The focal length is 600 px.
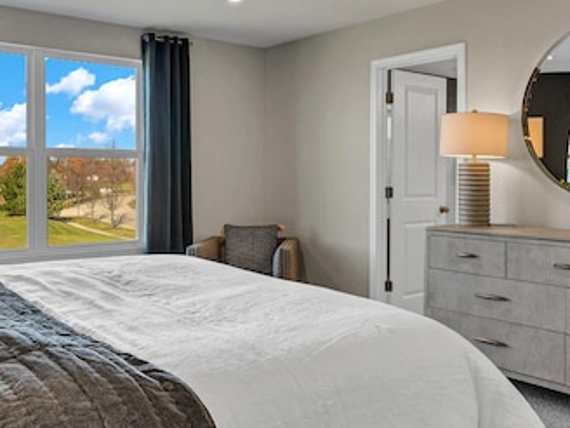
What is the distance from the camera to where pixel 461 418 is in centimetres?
167

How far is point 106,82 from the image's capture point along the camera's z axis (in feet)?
15.3

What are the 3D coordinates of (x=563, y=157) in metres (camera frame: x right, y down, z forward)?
(1.62, -0.33, 3.54)

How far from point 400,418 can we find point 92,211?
143 inches

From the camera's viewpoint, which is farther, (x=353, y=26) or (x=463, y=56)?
(x=353, y=26)

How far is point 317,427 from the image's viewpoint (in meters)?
1.38

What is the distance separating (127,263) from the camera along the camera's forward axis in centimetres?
272

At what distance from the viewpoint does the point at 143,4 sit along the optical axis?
4.03 m

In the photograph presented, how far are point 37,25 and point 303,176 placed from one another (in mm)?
2437

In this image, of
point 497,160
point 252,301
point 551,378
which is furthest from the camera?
point 497,160

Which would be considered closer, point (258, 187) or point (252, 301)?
point (252, 301)

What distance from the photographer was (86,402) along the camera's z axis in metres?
1.17

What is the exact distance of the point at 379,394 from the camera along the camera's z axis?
1521 millimetres

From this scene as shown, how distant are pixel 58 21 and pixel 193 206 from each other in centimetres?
179

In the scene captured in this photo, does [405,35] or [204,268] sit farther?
[405,35]

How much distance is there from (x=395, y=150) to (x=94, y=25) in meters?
2.51

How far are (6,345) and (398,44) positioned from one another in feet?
12.1

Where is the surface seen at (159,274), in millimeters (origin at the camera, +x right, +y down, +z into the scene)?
(-529, 248, 2514)

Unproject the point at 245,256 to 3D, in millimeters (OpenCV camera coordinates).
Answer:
(-319, 336, 4849)

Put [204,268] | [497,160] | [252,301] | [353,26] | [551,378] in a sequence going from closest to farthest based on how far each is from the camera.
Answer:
[252,301]
[204,268]
[551,378]
[497,160]
[353,26]

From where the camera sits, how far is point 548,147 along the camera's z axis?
3596 millimetres

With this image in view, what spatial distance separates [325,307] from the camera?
6.35 feet

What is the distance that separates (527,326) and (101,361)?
2.58m
